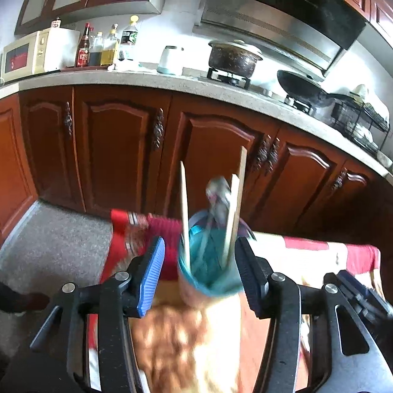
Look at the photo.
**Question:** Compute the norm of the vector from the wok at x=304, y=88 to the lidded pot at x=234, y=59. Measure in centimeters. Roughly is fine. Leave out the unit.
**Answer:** 35

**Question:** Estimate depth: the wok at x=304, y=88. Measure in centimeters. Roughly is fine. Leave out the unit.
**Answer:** 65

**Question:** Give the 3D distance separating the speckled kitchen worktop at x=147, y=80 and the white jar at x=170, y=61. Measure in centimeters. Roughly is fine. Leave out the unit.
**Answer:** 20

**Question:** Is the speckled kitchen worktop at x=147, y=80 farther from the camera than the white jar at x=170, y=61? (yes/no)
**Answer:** No.

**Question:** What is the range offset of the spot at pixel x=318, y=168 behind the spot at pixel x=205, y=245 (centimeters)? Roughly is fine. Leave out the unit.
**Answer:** 41

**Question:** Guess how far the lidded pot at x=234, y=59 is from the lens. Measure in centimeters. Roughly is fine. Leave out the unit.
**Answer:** 60

